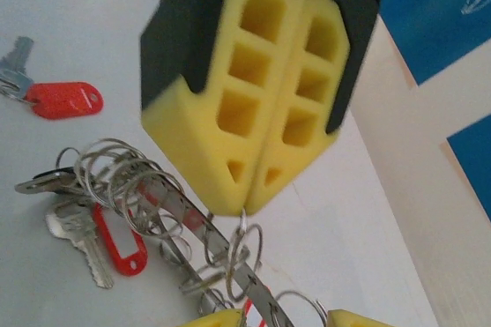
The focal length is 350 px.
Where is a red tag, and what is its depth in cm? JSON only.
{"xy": [63, 100], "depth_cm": 21.3}
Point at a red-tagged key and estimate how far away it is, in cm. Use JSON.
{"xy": [132, 264], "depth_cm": 20.1}
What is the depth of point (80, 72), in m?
0.238
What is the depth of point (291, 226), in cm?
34.9
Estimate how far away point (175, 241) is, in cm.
23.2
